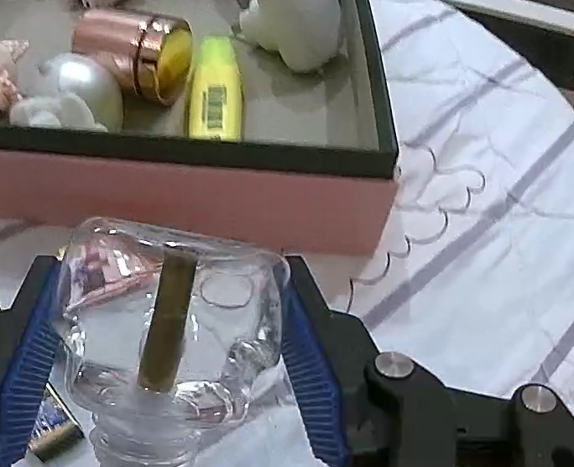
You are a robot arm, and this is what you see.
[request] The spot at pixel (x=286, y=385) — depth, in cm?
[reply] 18.5 cm.
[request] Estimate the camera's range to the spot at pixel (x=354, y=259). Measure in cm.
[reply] 21.9 cm.
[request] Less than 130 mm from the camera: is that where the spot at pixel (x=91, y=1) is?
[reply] Nope.
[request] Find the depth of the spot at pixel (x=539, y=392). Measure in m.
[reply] 0.079 m.
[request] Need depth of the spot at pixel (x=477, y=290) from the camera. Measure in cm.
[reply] 21.2 cm.
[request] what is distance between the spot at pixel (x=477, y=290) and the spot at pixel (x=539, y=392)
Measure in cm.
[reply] 13.9 cm.
